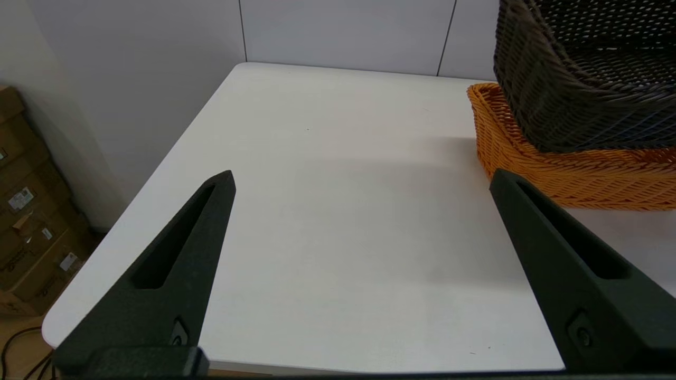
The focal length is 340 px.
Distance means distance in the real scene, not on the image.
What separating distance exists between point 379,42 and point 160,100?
50.1 cm

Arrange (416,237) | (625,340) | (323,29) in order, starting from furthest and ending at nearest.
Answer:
(323,29)
(416,237)
(625,340)

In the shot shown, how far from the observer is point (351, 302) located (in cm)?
30.9

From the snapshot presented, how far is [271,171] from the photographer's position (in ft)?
1.439

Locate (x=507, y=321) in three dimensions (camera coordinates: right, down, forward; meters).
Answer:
(0.149, 0.116, 0.308)

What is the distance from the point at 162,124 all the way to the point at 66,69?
0.208m

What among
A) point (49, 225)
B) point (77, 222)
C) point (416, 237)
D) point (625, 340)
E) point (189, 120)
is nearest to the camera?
point (625, 340)

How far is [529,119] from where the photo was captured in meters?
0.336

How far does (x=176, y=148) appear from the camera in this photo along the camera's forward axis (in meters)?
0.459

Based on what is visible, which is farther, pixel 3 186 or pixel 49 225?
pixel 49 225

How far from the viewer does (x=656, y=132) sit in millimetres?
303

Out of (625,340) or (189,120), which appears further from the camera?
(189,120)

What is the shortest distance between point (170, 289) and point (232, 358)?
0.225 m

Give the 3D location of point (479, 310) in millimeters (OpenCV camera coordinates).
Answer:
(126, 107, 314)

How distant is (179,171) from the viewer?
0.423 m

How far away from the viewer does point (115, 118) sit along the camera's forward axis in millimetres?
802

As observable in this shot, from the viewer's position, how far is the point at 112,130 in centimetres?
82.7

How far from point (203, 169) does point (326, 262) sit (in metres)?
0.208

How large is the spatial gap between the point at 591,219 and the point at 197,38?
727 mm

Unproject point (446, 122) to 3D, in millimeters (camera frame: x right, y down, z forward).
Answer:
(175, -122, 575)

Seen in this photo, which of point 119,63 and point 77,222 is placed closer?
point 119,63

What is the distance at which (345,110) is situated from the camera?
0.576 m

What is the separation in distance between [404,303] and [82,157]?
999 millimetres
